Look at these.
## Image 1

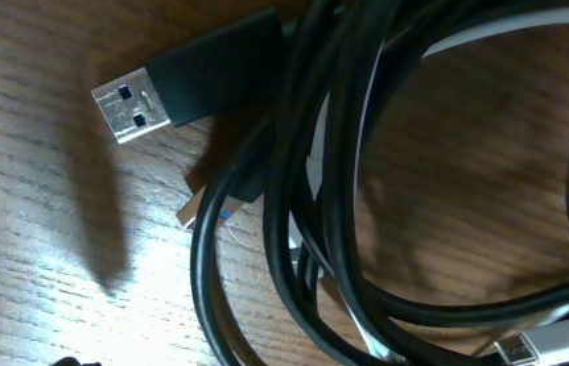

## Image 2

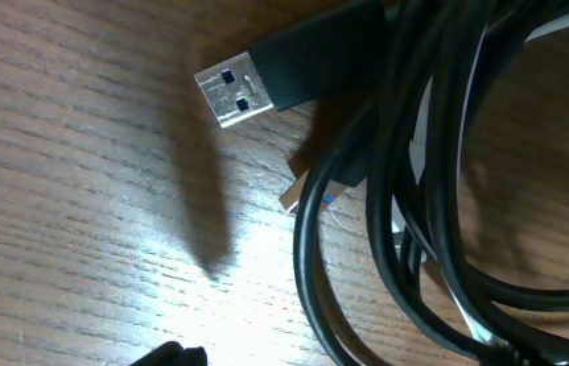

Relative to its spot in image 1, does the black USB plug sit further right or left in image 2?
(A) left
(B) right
(B) right

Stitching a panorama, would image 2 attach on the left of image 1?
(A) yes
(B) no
(A) yes

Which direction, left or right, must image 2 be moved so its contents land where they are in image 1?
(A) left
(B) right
(A) left

